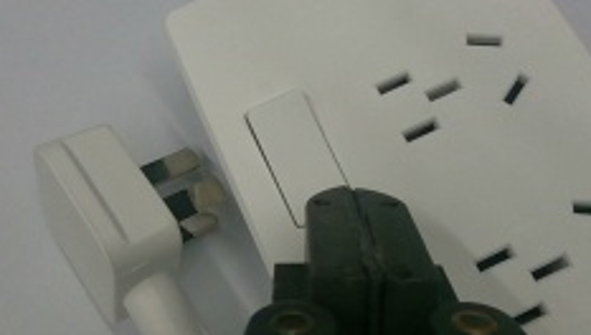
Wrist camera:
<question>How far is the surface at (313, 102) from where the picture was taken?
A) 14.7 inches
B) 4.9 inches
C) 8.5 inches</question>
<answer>B) 4.9 inches</answer>
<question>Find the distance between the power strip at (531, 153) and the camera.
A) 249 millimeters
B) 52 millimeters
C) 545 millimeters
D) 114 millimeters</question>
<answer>D) 114 millimeters</answer>
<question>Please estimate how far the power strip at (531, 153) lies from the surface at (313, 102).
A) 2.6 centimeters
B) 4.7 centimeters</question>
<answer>B) 4.7 centimeters</answer>
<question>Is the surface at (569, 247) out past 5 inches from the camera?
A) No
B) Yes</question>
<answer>A) No</answer>
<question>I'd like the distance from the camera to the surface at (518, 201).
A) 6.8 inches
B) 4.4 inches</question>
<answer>B) 4.4 inches</answer>
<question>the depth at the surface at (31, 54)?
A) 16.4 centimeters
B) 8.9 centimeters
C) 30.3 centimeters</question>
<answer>A) 16.4 centimeters</answer>
